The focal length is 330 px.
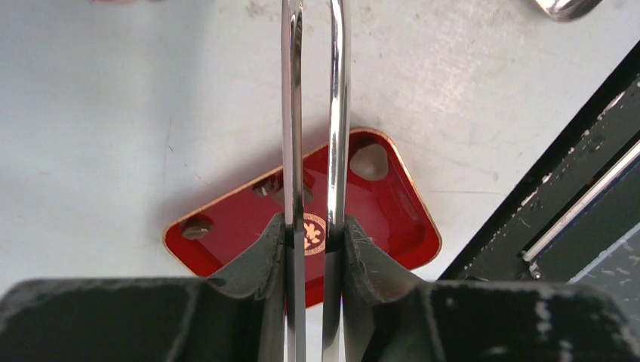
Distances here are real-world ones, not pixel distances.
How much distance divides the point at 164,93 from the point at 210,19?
0.071 m

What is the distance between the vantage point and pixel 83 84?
255 millimetres

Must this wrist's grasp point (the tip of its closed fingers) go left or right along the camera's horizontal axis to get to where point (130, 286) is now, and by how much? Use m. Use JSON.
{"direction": "left", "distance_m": 0.018}

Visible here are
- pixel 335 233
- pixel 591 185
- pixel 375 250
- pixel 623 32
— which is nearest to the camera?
pixel 375 250

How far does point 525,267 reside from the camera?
0.354m

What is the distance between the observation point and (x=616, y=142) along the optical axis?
10.94 inches

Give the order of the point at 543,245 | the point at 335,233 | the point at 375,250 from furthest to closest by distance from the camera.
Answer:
the point at 543,245, the point at 335,233, the point at 375,250

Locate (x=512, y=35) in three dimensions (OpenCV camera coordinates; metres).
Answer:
(0.139, -0.107, 0.235)

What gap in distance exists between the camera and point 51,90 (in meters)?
0.258

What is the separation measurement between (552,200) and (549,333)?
34.3cm

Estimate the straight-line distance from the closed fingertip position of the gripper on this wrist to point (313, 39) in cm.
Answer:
15.1

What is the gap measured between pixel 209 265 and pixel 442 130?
274 mm

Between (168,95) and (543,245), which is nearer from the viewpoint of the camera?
(168,95)

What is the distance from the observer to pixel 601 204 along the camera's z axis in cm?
30.9

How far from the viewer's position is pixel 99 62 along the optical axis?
0.808 ft

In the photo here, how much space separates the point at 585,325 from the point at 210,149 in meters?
0.286

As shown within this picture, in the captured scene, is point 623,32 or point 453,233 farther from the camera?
point 453,233

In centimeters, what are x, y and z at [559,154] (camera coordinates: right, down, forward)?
(21.1, -2.4, 28.6)

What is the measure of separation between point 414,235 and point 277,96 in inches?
7.66

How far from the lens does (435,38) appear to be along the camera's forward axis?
0.237 metres

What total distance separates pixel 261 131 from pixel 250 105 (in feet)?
0.077

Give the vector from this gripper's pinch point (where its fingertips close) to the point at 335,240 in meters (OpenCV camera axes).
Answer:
(0.007, 0.004, -0.030)

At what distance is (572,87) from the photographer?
25.5cm

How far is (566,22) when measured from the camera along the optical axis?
22.1 cm

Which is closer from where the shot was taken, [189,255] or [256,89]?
[256,89]

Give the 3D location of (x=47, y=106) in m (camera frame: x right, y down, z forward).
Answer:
(-0.227, -0.062, 0.265)

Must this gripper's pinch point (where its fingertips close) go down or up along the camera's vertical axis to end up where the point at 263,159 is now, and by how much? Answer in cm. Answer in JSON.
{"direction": "up", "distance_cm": 3.8}
